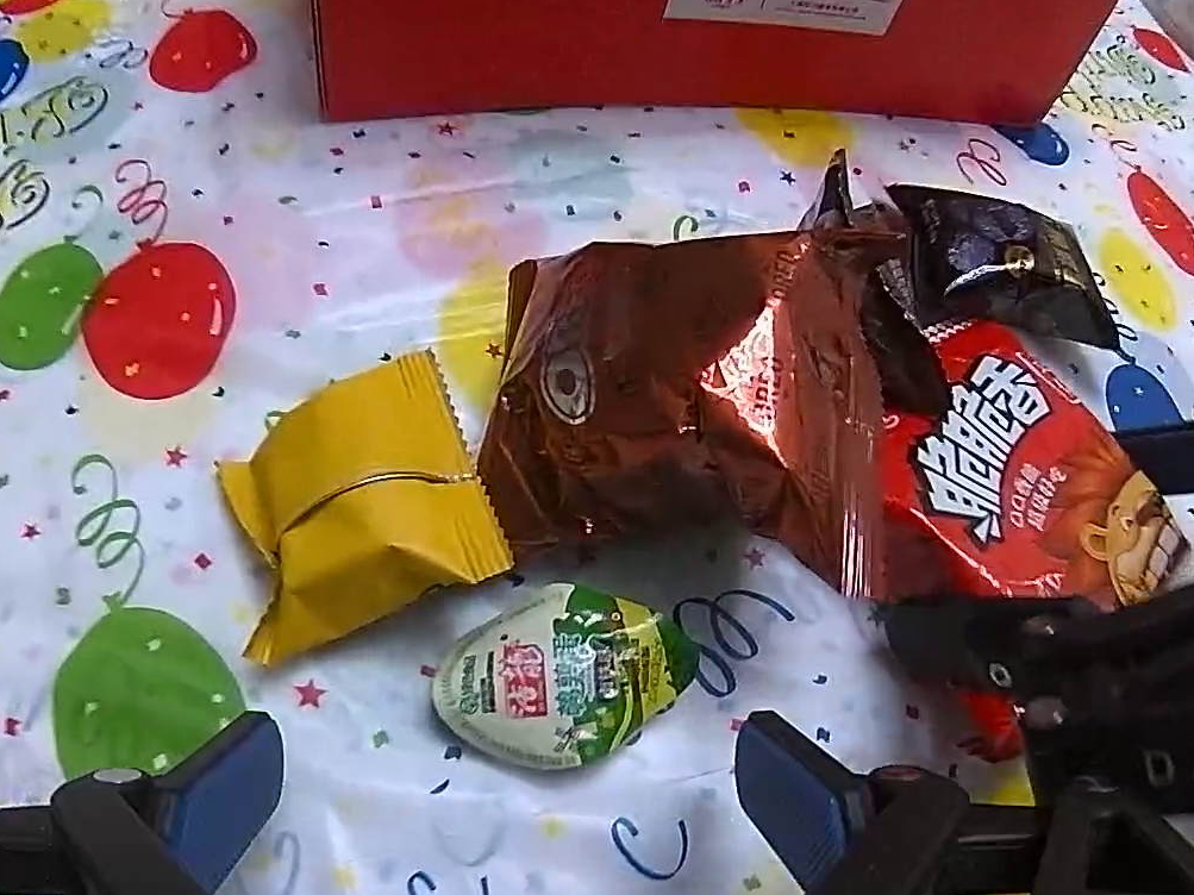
Q1. Turning the picture 90 degrees anticlockwise into portrait, which half would hold the yellow packet near (367, 513), the bottom or top?
A1. Bottom

Q2. Would a hand coming straight in from the right edge of the frame pass the yellow packet near (367, 513)'s horizontal position before reaching the green-and-white egg-shaped snack's?
A2. No

Q3. A caption banner slides in from one edge of the photo. From which edge, bottom or top, must it come to cover the yellow packet near (367, 513) before the green-and-white egg-shaped snack?
A3. Top

